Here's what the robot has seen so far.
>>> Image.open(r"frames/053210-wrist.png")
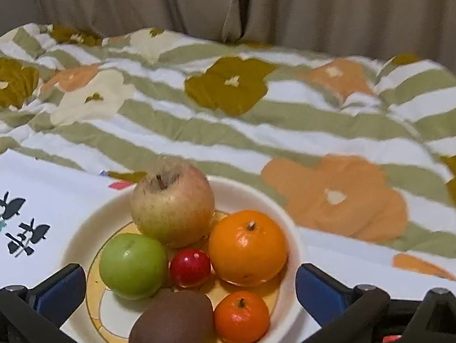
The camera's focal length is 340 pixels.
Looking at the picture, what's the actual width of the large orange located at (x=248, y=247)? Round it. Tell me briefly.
roughly 6 cm

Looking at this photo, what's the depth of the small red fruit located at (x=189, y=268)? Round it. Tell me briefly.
Approximately 25 cm.

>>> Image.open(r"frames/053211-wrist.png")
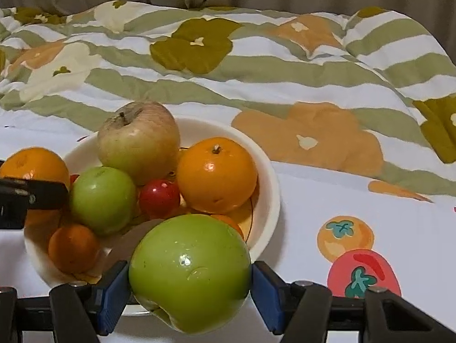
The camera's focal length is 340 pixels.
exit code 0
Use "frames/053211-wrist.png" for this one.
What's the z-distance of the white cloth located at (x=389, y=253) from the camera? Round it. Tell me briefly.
Roughly 23 cm from the viewpoint.

